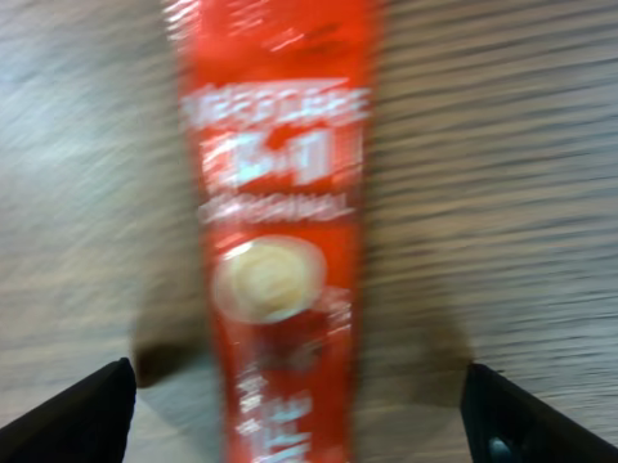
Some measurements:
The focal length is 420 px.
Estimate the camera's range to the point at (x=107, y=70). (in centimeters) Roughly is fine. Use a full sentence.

Measured from the camera, the point at (x=107, y=70) is 8 centimeters away.

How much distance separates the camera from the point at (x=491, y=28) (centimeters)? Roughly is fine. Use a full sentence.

From the look of it, the point at (x=491, y=28) is 8 centimeters from the camera.

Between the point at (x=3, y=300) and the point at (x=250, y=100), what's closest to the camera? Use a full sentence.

Comparing how far the point at (x=3, y=300) and the point at (x=250, y=100) are from the camera, the nearer is the point at (x=250, y=100).

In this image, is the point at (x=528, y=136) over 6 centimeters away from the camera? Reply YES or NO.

YES

